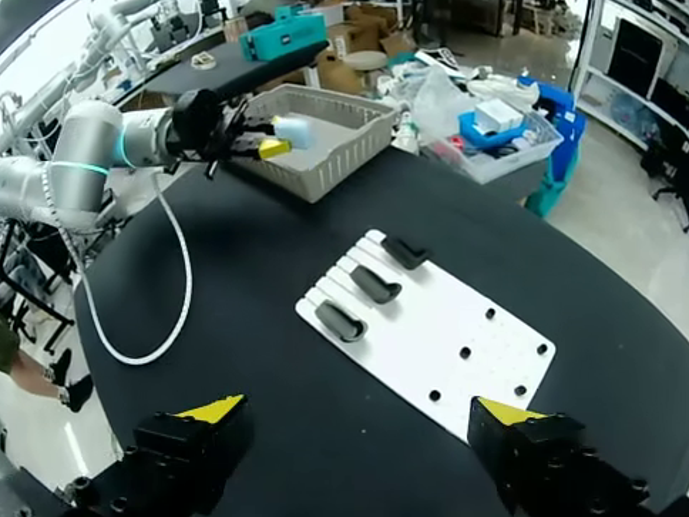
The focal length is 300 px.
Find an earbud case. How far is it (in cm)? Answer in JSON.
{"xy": [295, 133], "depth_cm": 32.6}
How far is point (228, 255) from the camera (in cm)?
43.9
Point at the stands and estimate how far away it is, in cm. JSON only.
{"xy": [358, 282], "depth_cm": 35.3}
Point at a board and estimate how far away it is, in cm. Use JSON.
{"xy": [454, 346], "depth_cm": 32.9}
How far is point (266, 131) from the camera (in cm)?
34.9
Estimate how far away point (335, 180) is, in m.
0.478
